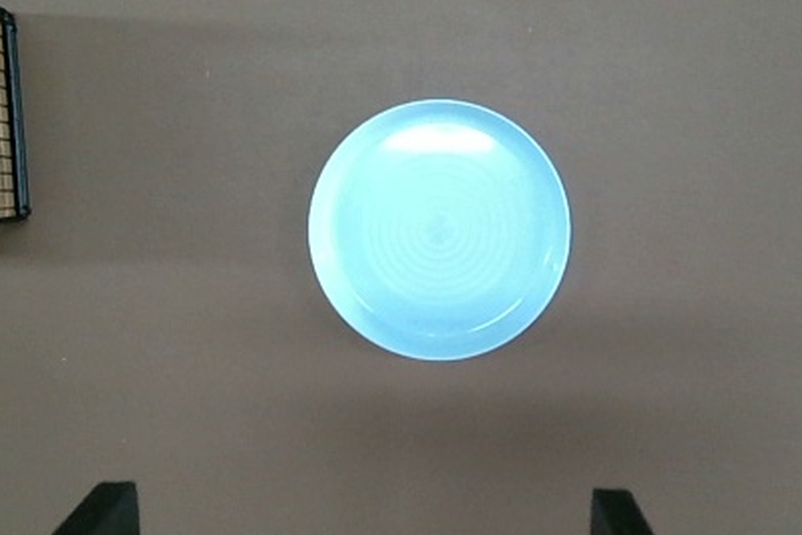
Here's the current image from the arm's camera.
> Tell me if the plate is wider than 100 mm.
Yes
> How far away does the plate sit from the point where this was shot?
~557 mm
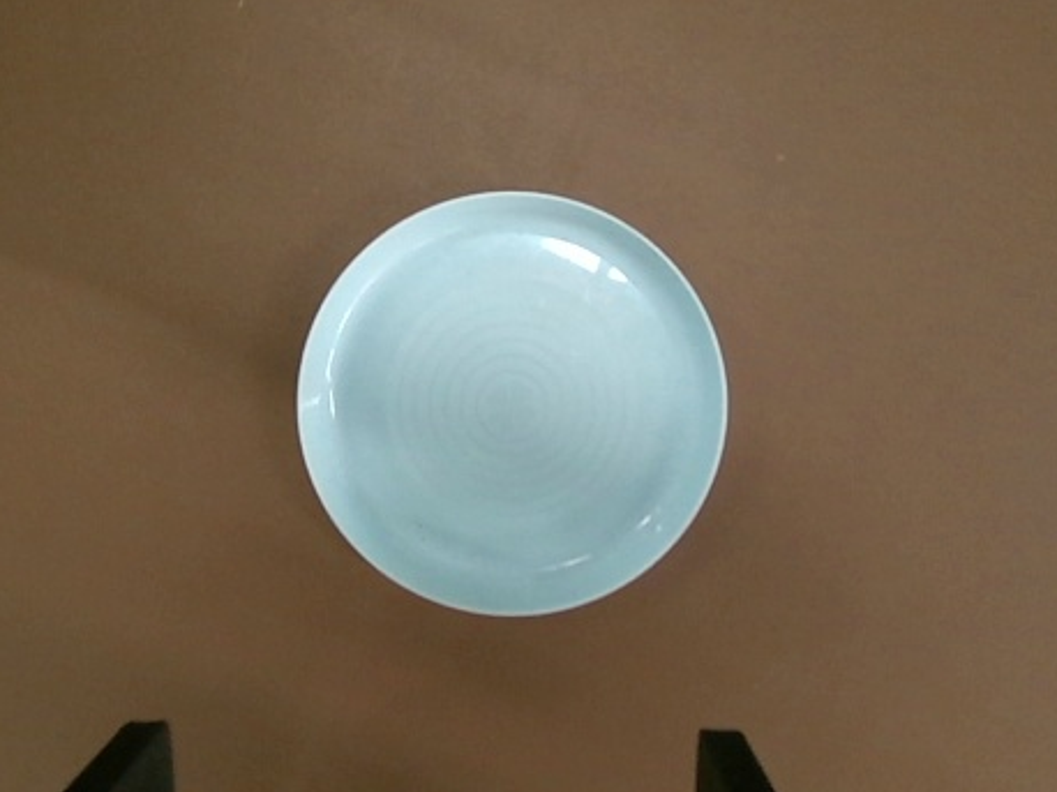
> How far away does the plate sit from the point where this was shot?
~393 mm
